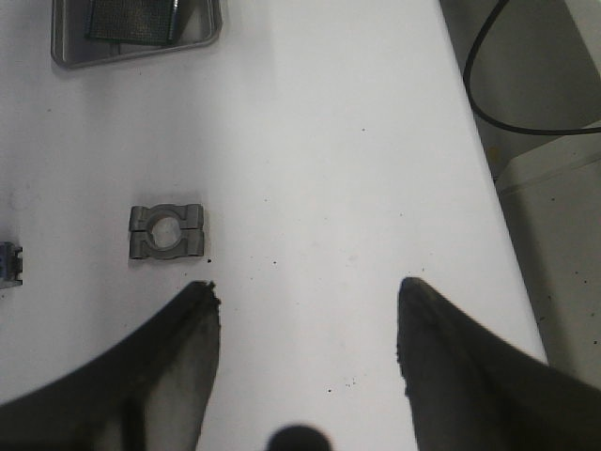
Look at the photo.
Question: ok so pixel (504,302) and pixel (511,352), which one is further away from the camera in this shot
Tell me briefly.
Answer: pixel (504,302)

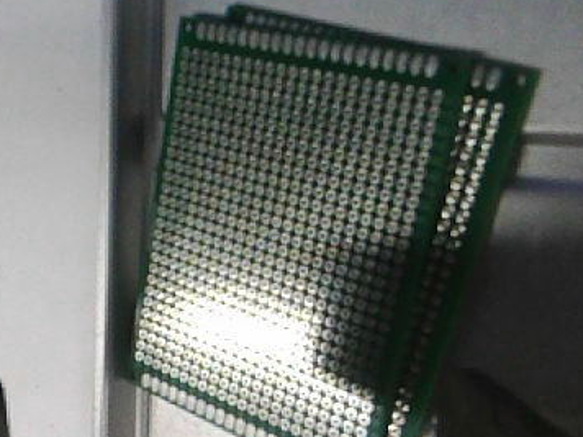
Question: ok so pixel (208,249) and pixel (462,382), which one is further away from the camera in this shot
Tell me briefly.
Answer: pixel (208,249)

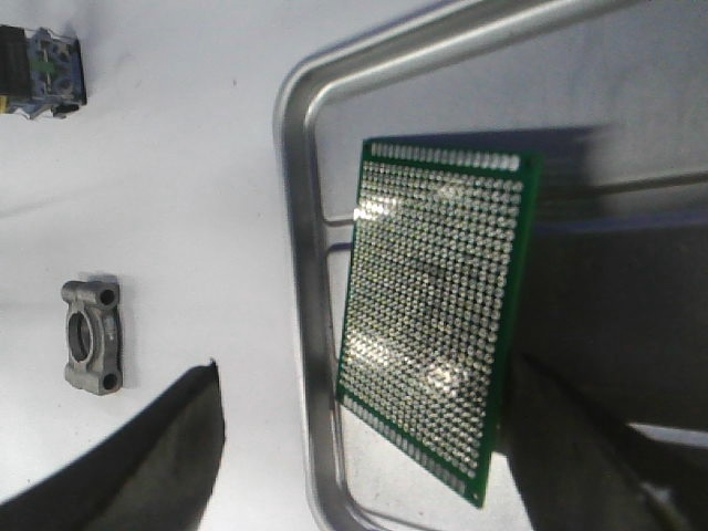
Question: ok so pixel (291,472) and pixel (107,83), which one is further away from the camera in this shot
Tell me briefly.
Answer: pixel (107,83)

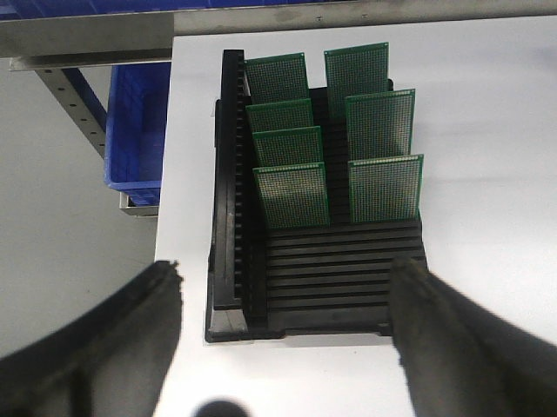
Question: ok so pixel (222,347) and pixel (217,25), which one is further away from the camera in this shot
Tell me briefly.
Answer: pixel (217,25)

